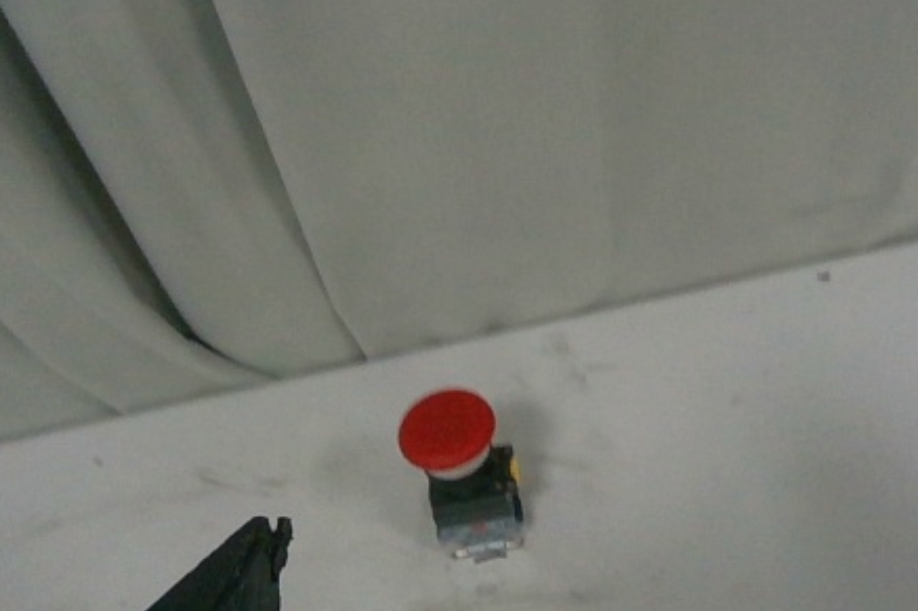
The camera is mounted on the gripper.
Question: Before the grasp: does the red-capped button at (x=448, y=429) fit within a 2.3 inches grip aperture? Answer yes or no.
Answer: Yes

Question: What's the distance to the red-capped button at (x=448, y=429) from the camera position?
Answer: Approximately 12.6 inches

